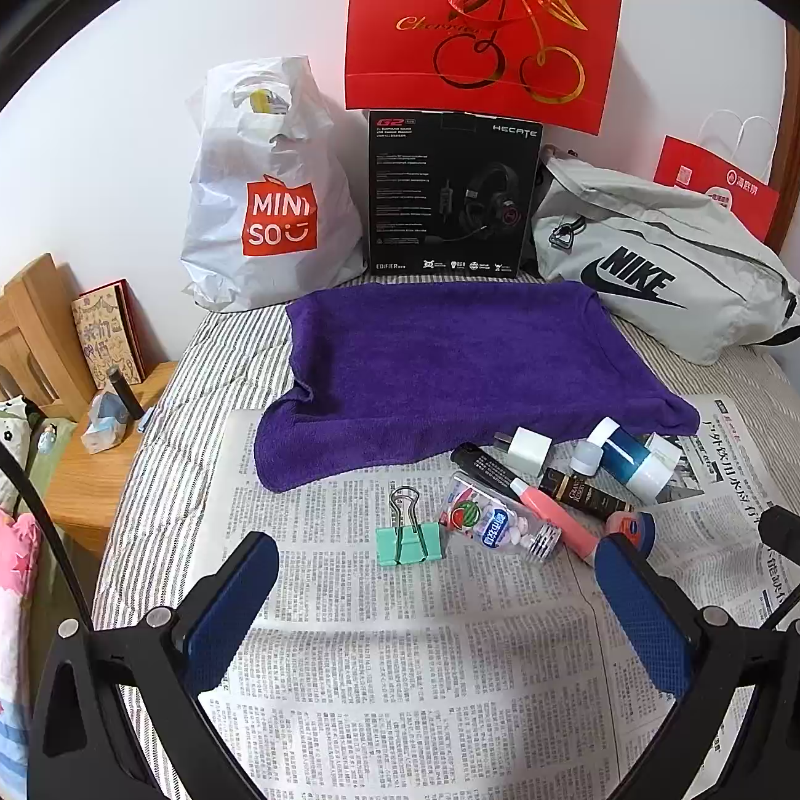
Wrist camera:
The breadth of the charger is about 4.4 cm.
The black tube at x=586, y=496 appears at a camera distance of 27.0 cm.
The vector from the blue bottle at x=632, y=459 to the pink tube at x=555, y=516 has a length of 8.2 cm.
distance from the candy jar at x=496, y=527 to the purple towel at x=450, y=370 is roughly 17.6 cm
